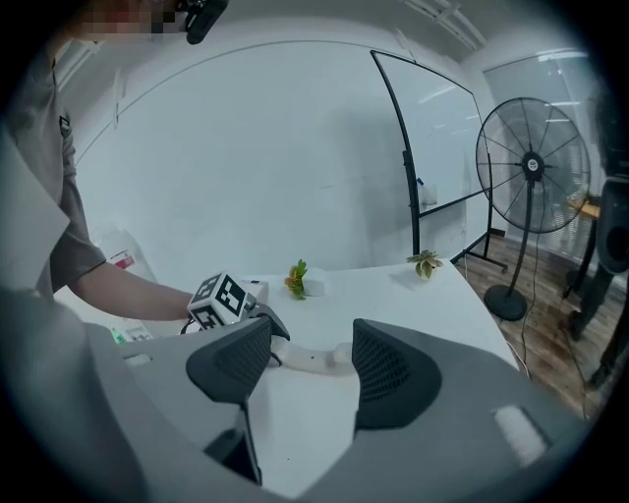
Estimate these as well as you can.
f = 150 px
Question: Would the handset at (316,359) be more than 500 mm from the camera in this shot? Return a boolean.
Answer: False

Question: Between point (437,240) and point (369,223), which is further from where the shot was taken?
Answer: Point (437,240)

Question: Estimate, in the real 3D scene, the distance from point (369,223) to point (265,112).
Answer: 893 mm

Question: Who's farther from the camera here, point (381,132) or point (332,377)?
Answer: Point (381,132)

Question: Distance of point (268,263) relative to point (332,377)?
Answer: 725 mm

